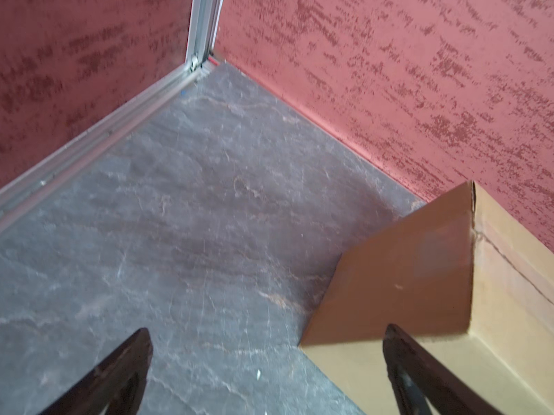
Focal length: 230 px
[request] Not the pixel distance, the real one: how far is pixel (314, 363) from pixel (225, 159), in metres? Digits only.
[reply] 0.240
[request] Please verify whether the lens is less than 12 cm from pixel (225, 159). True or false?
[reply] False.
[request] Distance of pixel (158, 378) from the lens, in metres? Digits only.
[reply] 0.181
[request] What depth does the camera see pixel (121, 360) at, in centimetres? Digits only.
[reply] 7.5
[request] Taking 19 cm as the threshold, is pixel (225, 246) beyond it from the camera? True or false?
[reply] True.
